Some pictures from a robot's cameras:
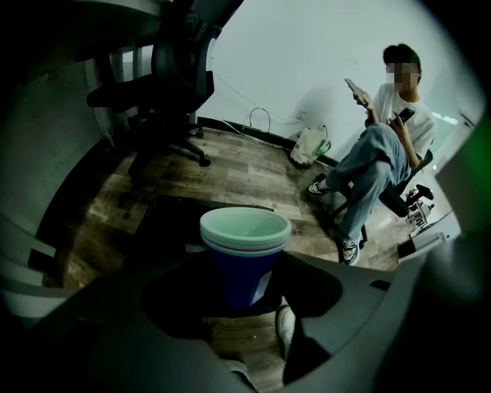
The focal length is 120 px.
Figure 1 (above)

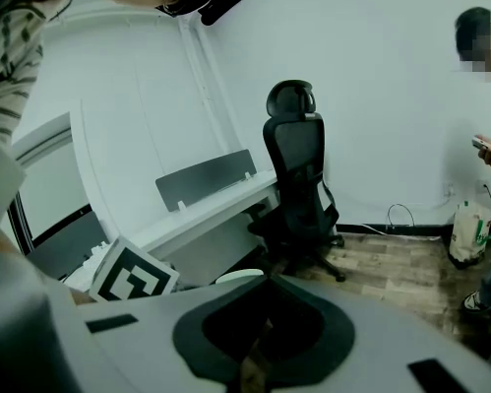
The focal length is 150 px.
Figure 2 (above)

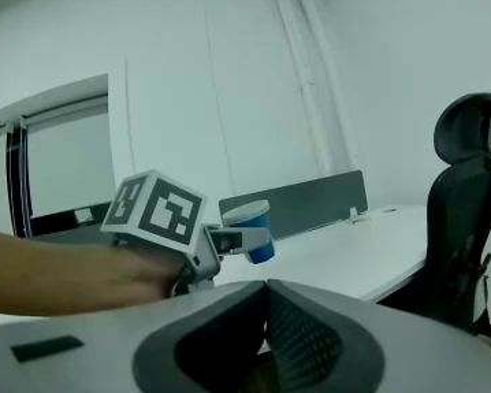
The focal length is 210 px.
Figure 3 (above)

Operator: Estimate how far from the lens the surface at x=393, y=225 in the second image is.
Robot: Around 78.2 centimeters
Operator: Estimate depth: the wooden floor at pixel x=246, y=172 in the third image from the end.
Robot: Around 74.3 centimeters
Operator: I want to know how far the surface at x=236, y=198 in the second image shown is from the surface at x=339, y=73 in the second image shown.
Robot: Around 105.1 centimeters
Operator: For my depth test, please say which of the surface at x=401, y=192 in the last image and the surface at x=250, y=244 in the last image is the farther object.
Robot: The surface at x=401, y=192 in the last image
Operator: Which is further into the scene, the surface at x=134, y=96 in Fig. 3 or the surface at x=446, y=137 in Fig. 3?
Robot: The surface at x=134, y=96 in Fig. 3
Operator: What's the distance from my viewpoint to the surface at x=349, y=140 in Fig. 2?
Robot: Around 85.8 centimeters
